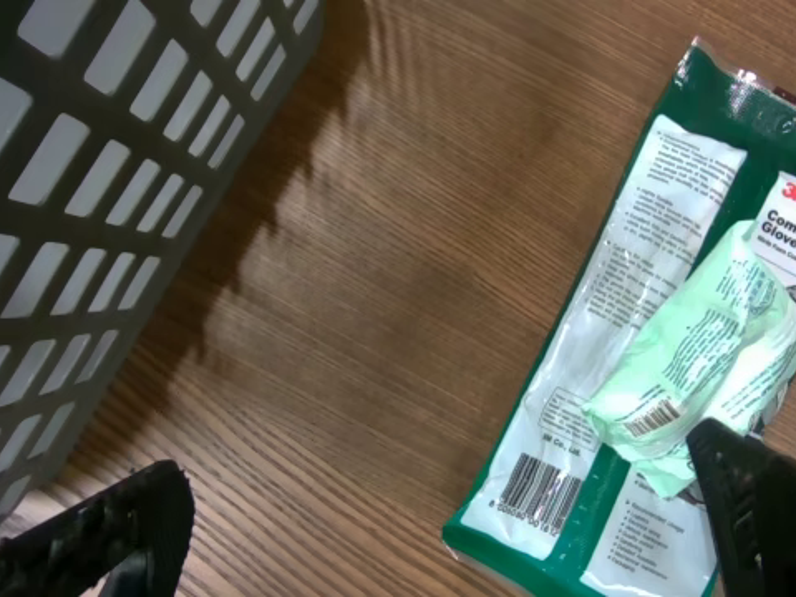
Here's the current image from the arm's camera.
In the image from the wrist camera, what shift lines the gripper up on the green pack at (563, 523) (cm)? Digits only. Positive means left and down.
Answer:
[-4.5, +14.7]
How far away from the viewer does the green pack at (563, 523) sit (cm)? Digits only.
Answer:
27.0
